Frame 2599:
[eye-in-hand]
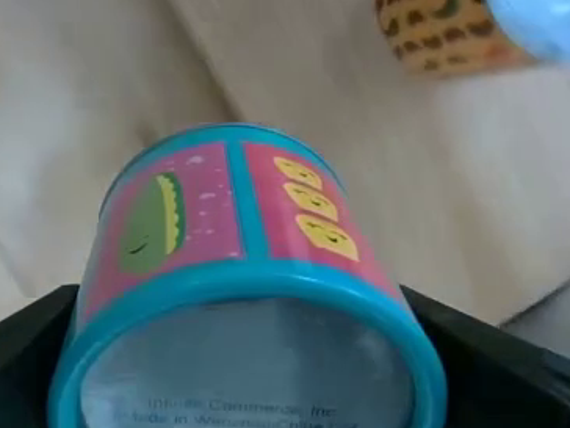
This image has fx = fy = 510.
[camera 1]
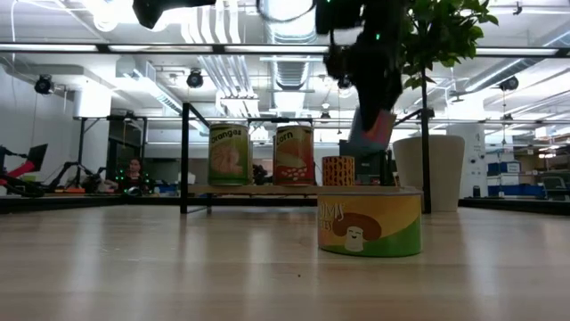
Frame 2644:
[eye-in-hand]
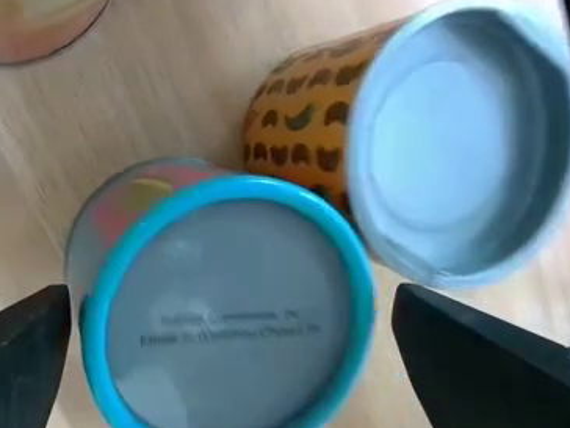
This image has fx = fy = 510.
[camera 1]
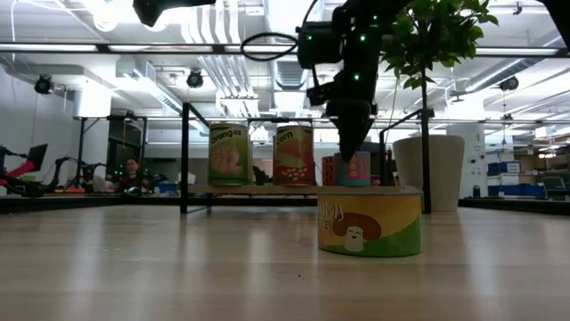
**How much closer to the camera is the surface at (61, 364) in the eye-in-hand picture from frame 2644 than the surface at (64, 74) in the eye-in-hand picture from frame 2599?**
4.8 inches

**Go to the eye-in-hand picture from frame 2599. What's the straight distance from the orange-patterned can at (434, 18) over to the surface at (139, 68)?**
4.8 inches

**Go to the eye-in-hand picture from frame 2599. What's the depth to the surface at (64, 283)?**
8.9 inches

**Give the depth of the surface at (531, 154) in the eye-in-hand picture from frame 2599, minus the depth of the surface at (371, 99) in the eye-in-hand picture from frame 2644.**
4.6 inches

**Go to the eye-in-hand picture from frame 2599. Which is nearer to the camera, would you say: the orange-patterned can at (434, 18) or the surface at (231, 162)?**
the surface at (231, 162)

